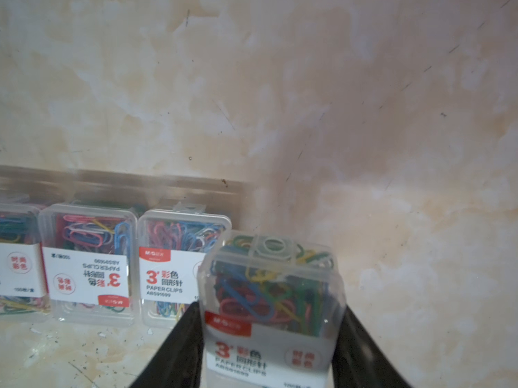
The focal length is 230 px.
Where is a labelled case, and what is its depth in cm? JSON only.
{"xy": [89, 235], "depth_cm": 12.9}
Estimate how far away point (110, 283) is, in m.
0.134
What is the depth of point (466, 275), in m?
0.162
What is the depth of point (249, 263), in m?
0.083
